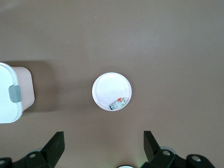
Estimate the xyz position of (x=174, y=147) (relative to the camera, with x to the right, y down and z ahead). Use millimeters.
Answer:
(319, 324, 690)

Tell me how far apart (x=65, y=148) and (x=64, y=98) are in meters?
0.278

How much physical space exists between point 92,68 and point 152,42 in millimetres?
294

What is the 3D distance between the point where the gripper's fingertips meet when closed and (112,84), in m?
0.479

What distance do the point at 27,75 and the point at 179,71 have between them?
2.256ft

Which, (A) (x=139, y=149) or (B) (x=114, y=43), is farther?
(A) (x=139, y=149)

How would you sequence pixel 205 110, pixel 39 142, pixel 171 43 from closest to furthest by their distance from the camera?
pixel 171 43
pixel 205 110
pixel 39 142

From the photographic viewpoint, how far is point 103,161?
71.9 cm

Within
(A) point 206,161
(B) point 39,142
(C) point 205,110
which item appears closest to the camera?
(A) point 206,161

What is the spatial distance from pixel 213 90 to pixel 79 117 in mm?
655

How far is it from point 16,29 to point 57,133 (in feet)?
2.190

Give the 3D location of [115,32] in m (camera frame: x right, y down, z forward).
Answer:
(0.011, -0.232, 0.596)

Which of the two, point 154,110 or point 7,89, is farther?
point 154,110

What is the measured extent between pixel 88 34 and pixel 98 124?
0.432m

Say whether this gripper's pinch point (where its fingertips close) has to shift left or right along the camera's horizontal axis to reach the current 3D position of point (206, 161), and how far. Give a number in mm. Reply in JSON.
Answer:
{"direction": "right", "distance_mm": 75}

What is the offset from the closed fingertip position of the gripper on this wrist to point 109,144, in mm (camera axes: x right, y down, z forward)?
(-5, 248, 534)

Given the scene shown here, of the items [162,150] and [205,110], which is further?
[205,110]

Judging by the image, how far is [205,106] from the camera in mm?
644

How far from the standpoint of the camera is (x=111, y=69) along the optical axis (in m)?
0.628

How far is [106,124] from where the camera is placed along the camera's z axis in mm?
678

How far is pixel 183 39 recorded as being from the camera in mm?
592

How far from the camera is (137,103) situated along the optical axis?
0.653 metres

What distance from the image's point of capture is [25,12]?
0.593 meters

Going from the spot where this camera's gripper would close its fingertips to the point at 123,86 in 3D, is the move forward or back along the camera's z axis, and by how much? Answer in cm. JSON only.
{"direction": "forward", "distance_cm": 47.4}

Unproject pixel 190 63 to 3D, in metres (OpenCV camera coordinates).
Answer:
(0.353, -0.094, 0.610)

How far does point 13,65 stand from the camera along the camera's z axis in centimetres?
63.9

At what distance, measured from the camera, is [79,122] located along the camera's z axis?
0.681m
